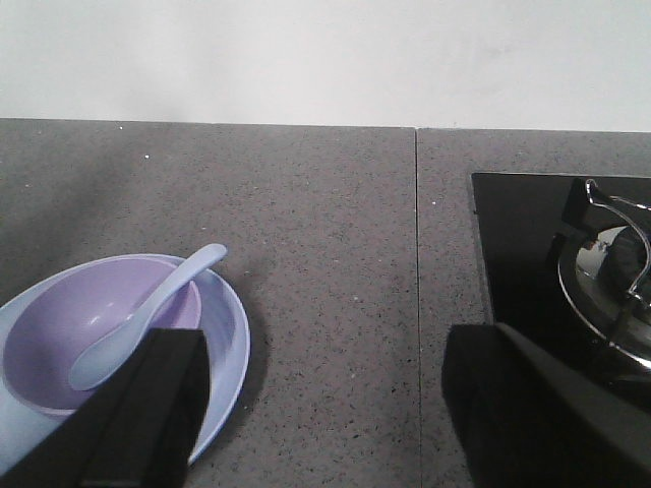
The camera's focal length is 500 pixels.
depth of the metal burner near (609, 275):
0.42 m
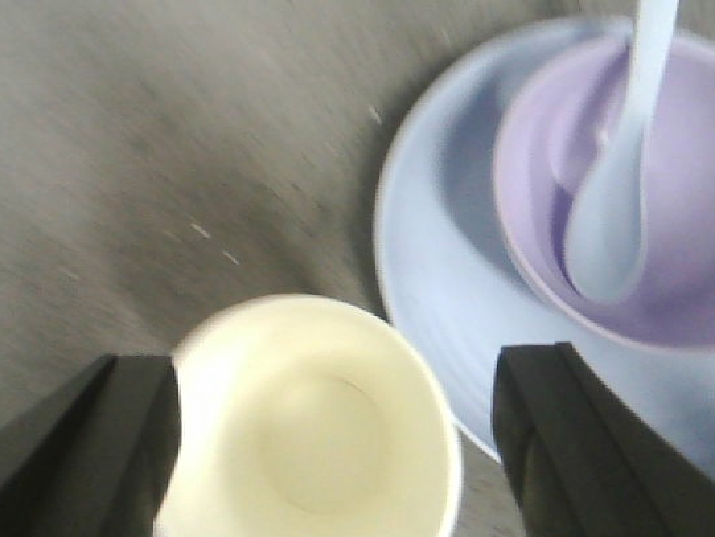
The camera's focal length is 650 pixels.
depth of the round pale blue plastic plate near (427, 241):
0.31 m
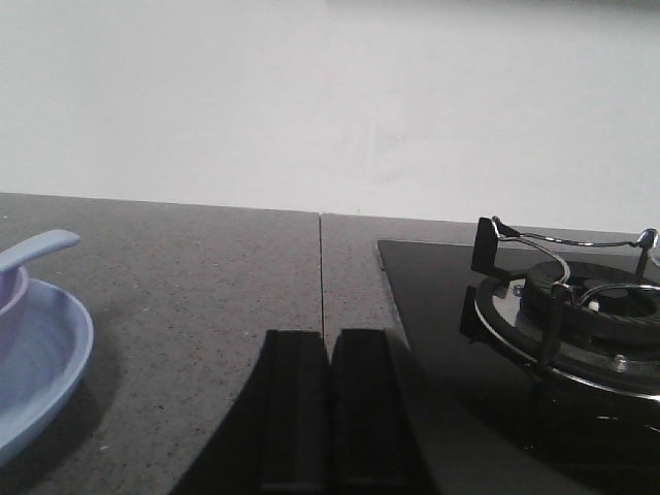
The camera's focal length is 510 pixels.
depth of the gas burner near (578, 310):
0.34 m
